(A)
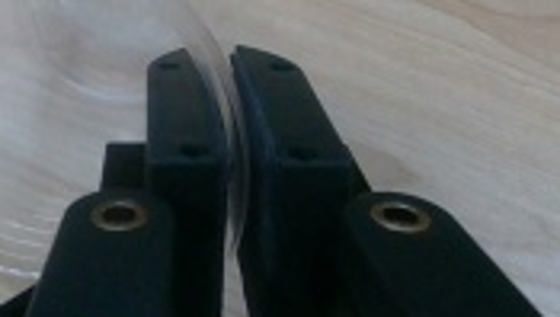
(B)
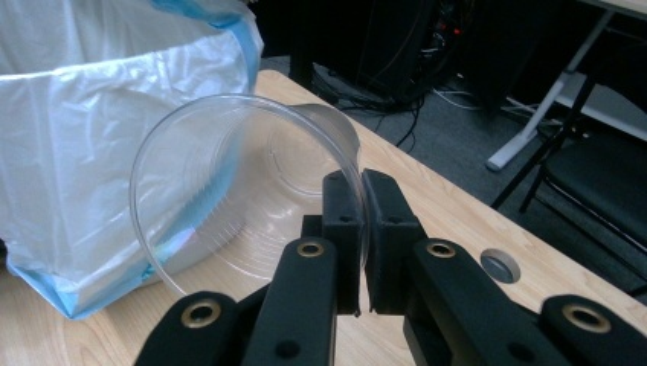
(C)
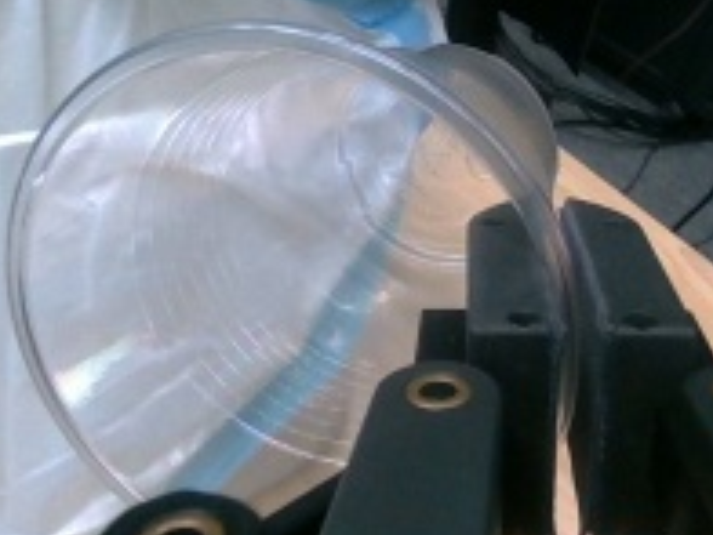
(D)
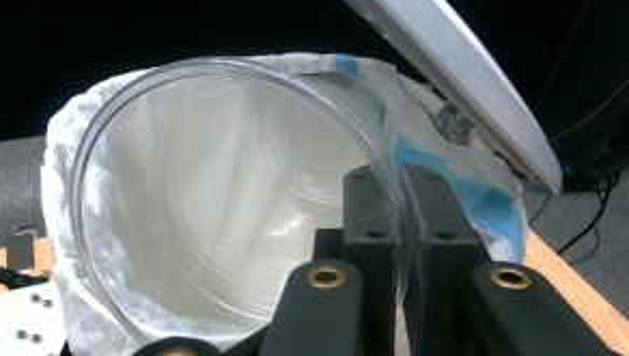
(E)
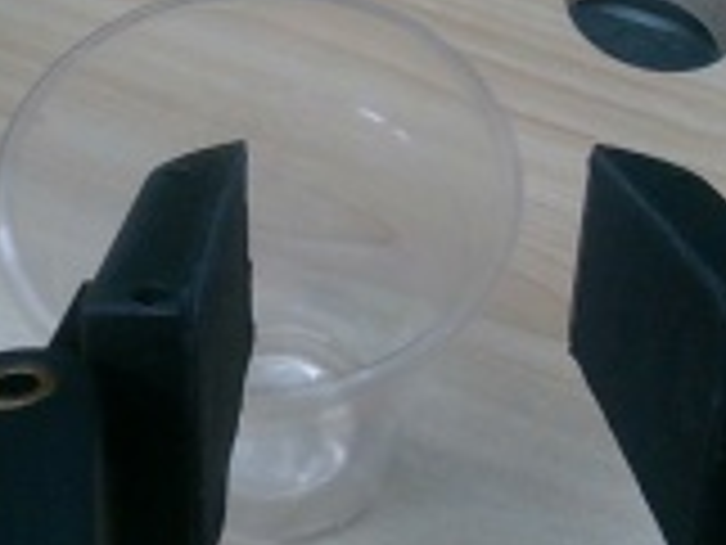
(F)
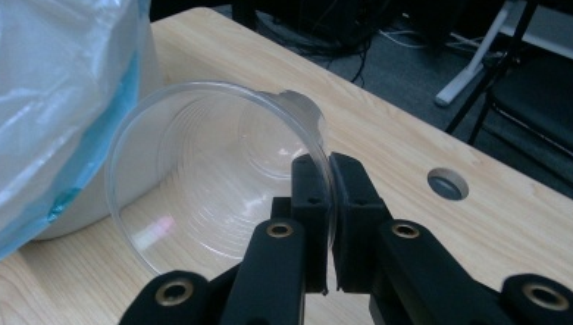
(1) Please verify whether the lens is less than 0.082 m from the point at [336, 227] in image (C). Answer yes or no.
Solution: No.
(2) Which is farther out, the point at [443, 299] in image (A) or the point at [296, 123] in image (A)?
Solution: point at [296, 123] in image (A)
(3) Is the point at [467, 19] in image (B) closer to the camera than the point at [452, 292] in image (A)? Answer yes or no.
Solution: No.
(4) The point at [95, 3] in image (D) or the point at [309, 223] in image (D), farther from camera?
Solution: point at [95, 3] in image (D)
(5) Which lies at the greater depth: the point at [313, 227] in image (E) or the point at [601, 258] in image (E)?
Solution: point at [313, 227] in image (E)
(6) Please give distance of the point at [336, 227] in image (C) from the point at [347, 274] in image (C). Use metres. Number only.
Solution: 0.010
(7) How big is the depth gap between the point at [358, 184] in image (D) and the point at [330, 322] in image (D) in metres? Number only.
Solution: 0.040
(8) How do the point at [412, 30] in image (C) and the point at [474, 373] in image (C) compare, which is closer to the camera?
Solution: point at [474, 373] in image (C)
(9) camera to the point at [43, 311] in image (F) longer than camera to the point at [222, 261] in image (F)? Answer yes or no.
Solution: Yes.
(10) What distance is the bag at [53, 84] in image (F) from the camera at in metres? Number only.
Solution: 0.183
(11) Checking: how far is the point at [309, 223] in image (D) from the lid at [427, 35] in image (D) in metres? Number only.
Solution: 0.082
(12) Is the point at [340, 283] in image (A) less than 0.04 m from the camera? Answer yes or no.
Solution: No.
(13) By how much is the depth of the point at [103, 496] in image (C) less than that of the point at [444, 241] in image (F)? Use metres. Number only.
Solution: 0.065
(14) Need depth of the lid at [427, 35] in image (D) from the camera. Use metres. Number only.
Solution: 0.111
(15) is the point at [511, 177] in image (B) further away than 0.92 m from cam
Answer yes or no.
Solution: Yes.
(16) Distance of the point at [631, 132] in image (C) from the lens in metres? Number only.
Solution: 1.741
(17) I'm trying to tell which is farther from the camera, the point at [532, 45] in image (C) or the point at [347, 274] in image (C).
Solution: point at [532, 45] in image (C)
